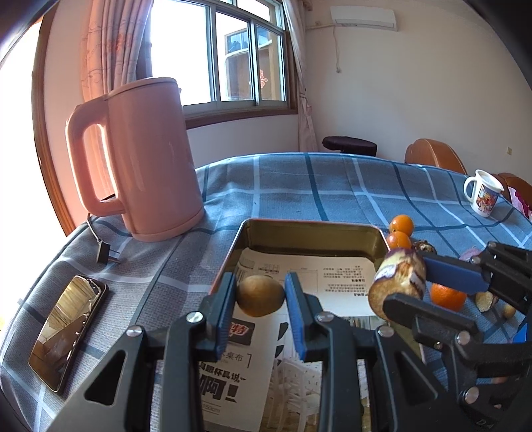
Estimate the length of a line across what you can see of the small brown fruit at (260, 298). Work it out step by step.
Real span ≈ 2.5 cm
Endpoints: (260, 274), (260, 317)
Apparent span = 317 - 274 = 43 px
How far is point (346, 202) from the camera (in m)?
0.329
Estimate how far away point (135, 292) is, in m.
0.185
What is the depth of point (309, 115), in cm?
209.1
